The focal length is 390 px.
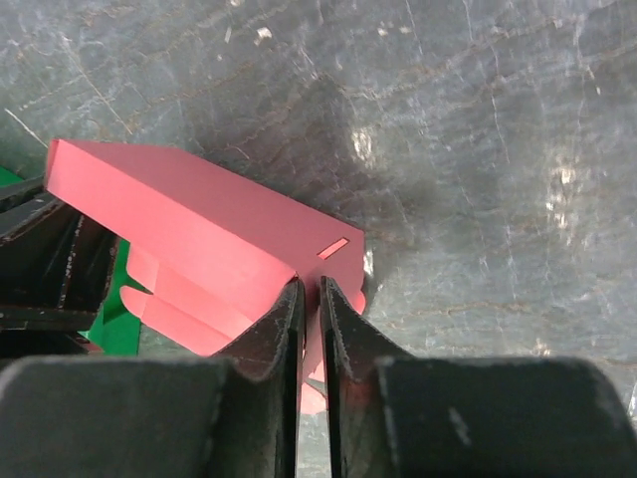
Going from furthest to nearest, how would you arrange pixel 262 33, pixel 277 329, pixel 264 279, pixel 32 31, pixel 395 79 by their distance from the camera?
pixel 32 31 → pixel 262 33 → pixel 395 79 → pixel 264 279 → pixel 277 329

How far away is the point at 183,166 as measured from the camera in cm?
19.4

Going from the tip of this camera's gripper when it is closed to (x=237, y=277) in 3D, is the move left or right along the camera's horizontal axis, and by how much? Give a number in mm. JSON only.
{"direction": "left", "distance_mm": 27}

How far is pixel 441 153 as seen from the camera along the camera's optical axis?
0.184 metres

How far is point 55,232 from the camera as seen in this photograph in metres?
0.166

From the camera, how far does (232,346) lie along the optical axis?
8.6 cm

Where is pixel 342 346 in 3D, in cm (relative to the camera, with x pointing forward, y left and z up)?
(8.5, -0.6, -2.3)

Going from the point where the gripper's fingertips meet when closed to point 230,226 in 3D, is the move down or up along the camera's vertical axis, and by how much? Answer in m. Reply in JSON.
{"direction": "up", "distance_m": 0.023}

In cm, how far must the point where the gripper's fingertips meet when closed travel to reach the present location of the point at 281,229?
3.0

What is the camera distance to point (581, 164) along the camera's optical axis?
0.529 feet

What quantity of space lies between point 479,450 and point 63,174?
7.29 inches

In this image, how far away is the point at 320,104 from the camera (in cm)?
20.2

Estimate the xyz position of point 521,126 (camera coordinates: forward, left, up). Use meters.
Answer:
(0.166, -0.088, 0.048)

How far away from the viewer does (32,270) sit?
16.2cm

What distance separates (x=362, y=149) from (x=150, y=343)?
24.6 centimetres

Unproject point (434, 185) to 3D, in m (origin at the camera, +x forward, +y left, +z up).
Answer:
(0.189, -0.057, 0.026)

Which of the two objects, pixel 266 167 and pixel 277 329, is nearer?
pixel 277 329

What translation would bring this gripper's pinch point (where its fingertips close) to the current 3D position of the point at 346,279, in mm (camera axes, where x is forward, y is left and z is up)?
(33, -16, 0)

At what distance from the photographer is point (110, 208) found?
6.16 inches

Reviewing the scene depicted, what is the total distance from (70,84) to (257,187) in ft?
0.594

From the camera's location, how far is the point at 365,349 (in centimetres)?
8.3

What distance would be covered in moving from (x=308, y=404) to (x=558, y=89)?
21.0 centimetres

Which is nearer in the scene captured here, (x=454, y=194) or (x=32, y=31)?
(x=454, y=194)

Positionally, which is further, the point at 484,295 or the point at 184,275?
the point at 484,295

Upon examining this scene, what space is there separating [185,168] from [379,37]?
4.40 inches

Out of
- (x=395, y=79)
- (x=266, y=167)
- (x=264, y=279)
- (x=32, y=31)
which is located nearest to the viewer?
(x=264, y=279)

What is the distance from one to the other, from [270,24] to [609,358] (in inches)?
9.14
